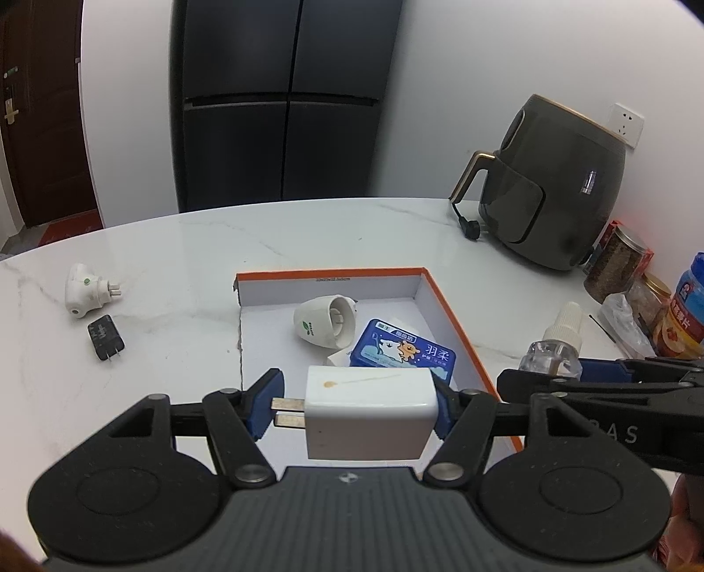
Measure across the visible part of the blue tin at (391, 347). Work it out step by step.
Actual size ≈ 9.3 cm
Endpoints: (357, 341), (456, 359)
Size in pixels = √((456 − 357)² + (359 − 341)²) = 101 px
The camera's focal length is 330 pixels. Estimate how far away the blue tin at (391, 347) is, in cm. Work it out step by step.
Distance = focal length × actual size ÷ size in pixels = 330 × 9.3 ÷ 101 = 30.4 cm
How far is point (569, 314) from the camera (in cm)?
17.8
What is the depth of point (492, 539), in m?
0.040
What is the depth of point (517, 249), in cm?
54.3
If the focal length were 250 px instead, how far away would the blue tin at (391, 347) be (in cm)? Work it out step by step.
Distance = focal length × actual size ÷ size in pixels = 250 × 9.3 ÷ 101 = 23.0 cm
